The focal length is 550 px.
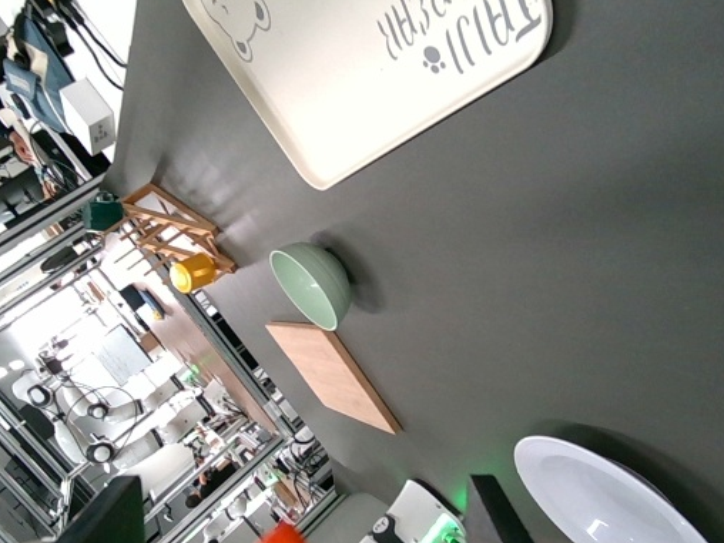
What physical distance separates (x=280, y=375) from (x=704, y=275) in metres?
1.253

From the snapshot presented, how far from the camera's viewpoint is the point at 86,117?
1.134 meters

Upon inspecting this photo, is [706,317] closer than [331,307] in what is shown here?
Yes

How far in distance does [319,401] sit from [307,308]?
0.596 metres

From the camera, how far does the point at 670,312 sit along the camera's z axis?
1.243ft

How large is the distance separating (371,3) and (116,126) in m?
0.954

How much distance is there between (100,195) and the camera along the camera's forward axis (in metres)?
1.177

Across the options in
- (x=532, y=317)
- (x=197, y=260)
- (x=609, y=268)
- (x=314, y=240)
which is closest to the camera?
(x=609, y=268)

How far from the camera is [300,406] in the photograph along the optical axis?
1.556 metres

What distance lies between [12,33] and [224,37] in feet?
2.877

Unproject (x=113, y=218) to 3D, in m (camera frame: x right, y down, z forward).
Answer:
(-0.542, -0.115, 1.175)

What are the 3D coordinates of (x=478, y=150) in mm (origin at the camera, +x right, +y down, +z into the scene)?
(86, -90, 420)

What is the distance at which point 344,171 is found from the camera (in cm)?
56.9

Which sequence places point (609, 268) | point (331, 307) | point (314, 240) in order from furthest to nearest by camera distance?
1. point (314, 240)
2. point (331, 307)
3. point (609, 268)

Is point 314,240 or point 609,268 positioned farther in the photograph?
point 314,240

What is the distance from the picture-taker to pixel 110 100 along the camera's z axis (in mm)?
1096

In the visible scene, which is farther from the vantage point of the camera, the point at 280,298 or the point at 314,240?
the point at 280,298

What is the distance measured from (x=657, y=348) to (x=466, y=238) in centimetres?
17.3

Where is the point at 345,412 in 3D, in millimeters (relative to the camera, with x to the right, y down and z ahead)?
(-35, 296, 1143)

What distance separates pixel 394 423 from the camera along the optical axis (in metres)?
0.968

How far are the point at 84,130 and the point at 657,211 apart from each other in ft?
3.767

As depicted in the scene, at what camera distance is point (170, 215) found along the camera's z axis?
1.224m

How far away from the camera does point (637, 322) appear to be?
15.97 inches
